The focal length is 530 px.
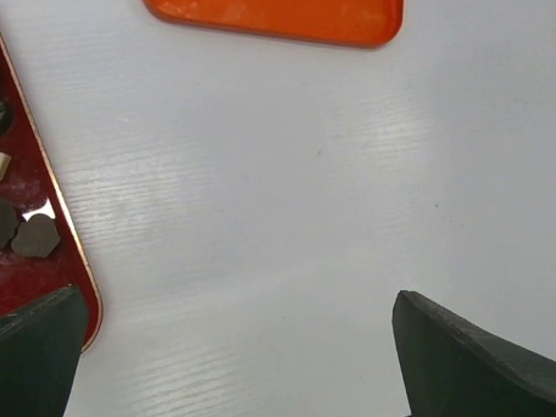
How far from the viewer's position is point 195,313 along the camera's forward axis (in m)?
0.333

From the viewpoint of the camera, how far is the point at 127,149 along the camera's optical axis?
13.09 inches

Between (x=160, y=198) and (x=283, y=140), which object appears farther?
(x=283, y=140)

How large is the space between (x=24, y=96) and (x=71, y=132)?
0.111 ft

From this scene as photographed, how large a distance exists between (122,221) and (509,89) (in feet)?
1.023

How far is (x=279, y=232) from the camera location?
14.03 inches

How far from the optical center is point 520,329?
40.5 centimetres

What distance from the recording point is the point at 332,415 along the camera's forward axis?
13.88 inches

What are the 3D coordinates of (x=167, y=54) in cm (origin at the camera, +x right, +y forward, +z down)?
(-7.2, 34.7, -10.0)

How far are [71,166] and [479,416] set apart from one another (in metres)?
0.288

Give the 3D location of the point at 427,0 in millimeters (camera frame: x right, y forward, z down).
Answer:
(112, 412, -156)

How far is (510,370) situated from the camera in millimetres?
87

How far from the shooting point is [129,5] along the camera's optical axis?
34.4 centimetres

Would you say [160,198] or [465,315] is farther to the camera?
[465,315]

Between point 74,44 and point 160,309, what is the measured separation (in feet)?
0.570

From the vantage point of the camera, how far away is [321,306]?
359mm

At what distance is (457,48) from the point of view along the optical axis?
16.37 inches

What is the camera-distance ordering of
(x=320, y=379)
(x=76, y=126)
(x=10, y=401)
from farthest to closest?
(x=320, y=379) → (x=76, y=126) → (x=10, y=401)

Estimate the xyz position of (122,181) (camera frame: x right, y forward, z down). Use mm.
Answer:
(-98, 329, -17)

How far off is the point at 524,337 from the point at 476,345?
13.80 inches

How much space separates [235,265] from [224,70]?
0.427 ft

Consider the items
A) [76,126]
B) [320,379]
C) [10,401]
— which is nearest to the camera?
[10,401]

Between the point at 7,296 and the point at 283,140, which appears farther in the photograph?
the point at 283,140
